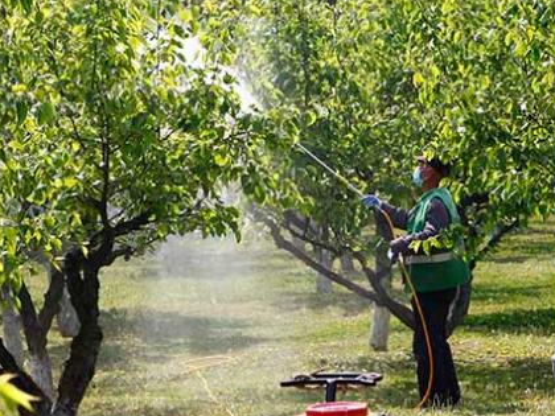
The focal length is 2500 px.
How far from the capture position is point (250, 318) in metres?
50.0

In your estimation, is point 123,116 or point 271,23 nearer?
point 123,116

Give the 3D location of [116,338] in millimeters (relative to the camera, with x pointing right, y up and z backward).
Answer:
(-2972, -2422, -46231)

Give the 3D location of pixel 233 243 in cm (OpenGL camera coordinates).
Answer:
(-130, -105, -7347)

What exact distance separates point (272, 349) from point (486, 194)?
11303 mm

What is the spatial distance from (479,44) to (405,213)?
2.18 metres

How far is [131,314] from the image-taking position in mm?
52737

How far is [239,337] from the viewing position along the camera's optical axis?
43.8 metres

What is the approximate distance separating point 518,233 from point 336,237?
40020 mm

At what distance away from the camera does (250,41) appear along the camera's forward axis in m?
33.3

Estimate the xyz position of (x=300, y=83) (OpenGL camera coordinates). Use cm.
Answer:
(30, 163, -3284)

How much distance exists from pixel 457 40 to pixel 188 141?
18.9 feet

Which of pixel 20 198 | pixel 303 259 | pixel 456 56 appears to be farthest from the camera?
pixel 303 259

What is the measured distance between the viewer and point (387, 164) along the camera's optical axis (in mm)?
31661

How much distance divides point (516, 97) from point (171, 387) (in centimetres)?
1414

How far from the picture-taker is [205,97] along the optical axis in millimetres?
17766

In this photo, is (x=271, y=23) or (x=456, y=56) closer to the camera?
(x=456, y=56)

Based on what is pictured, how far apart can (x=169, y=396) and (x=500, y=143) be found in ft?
45.5

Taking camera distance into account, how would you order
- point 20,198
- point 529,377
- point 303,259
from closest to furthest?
1. point 20,198
2. point 529,377
3. point 303,259

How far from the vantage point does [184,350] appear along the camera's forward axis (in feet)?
138

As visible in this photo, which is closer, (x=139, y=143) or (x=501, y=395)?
(x=139, y=143)

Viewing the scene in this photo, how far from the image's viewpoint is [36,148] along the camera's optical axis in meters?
17.0

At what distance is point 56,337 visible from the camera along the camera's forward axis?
47.0m
